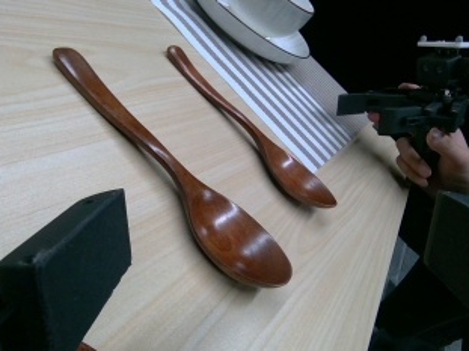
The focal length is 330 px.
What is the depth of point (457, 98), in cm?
34.7
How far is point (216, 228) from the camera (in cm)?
16.6
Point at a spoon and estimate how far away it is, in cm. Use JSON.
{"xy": [239, 244], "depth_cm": 16.6}
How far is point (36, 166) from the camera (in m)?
0.144
